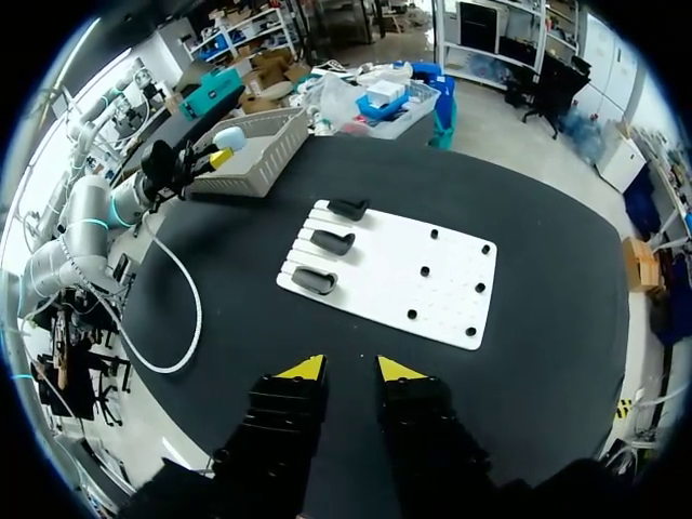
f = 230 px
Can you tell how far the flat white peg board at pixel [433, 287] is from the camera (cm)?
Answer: About 28.7 cm from the camera.
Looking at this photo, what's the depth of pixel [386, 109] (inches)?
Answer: 23.5 in from the camera.
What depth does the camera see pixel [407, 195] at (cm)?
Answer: 36.0 cm from the camera.
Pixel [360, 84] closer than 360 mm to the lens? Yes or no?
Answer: No.
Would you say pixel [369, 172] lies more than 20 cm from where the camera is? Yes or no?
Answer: Yes.
